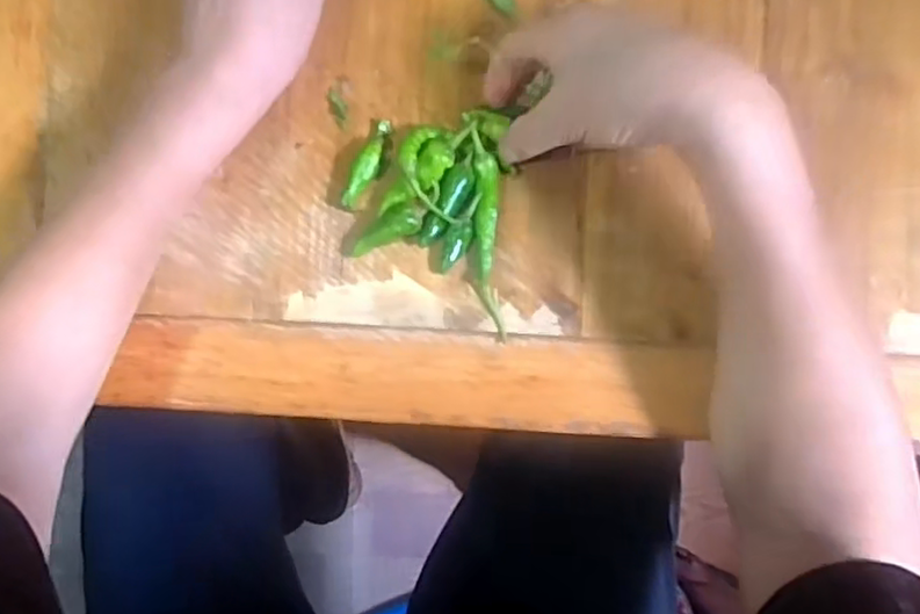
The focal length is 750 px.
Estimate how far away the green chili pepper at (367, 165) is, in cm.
43.1
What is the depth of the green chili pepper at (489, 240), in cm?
42.0
